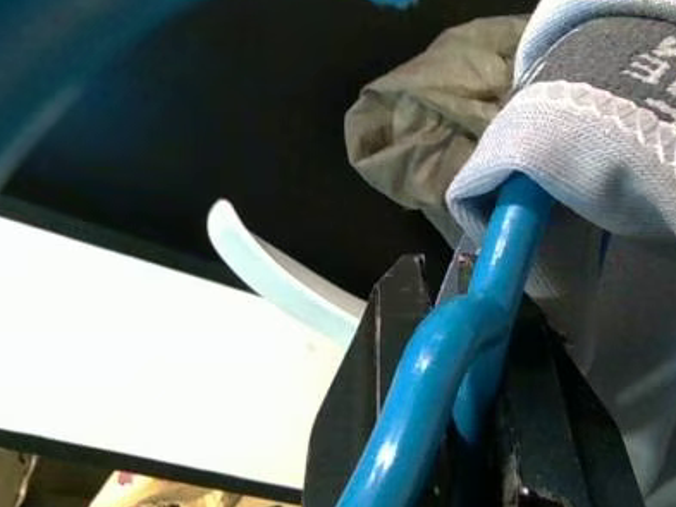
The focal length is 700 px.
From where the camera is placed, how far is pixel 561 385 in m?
0.07

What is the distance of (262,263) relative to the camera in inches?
27.32

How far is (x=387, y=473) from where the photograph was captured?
0.06 meters

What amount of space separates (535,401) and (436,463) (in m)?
0.01

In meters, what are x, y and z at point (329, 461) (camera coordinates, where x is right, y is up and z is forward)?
(-0.001, -0.021, 0.074)

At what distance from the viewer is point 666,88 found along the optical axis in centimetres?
7.6

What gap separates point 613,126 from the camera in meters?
0.07

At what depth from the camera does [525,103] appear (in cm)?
8.2

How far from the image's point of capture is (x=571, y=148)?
74mm

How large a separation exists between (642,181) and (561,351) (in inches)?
0.82

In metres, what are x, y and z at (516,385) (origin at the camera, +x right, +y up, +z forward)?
(0.019, -0.014, 0.073)

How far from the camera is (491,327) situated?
2.75 inches

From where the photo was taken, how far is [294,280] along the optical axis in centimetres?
69.1

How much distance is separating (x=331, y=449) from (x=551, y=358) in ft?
0.08

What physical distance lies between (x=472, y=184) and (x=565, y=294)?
0.074 ft

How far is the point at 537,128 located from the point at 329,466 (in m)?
0.04

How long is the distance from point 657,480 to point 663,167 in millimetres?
62

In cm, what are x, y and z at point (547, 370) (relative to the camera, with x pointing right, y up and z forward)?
(2.3, -1.2, 7.4)
